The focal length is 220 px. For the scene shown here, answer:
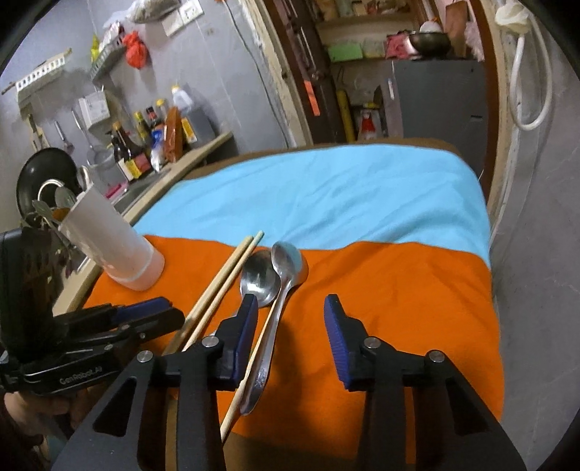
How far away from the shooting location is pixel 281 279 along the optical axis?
161 millimetres

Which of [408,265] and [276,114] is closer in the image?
[408,265]

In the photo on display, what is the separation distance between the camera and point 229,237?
235 mm

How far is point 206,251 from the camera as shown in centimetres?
22.9

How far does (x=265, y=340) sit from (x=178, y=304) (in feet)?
0.332

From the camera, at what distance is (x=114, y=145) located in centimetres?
63.8

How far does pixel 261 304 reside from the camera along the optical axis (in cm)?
15.9

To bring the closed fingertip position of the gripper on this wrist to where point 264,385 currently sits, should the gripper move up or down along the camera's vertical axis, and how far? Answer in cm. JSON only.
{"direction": "down", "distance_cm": 5.1}

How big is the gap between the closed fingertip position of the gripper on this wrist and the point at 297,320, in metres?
0.024

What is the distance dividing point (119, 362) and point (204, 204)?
0.750 ft

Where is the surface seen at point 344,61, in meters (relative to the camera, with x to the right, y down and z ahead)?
(0.427, -1.368, 1.240)

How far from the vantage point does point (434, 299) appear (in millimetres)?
122

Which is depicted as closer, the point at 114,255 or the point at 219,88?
the point at 114,255

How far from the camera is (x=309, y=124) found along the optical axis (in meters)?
0.681

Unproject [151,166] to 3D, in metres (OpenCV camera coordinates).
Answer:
(-0.527, -0.291, 0.712)

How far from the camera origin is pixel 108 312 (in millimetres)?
140

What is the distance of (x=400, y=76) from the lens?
24.39 inches

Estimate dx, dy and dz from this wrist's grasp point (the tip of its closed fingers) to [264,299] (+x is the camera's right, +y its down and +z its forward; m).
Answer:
(-0.018, 0.005, 0.030)

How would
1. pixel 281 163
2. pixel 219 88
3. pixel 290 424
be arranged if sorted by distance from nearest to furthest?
pixel 290 424
pixel 281 163
pixel 219 88

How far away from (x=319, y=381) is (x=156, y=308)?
146mm

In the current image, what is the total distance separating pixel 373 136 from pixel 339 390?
62.35 inches

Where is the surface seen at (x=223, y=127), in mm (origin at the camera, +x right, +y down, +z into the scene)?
(-227, -406, 692)

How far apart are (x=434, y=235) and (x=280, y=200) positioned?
0.159m

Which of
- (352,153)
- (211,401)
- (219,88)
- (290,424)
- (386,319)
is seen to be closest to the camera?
(211,401)

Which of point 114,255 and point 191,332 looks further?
point 114,255

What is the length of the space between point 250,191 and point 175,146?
557 mm

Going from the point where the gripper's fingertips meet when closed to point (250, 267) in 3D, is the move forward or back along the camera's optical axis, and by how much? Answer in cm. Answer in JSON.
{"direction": "forward", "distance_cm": 4.4}
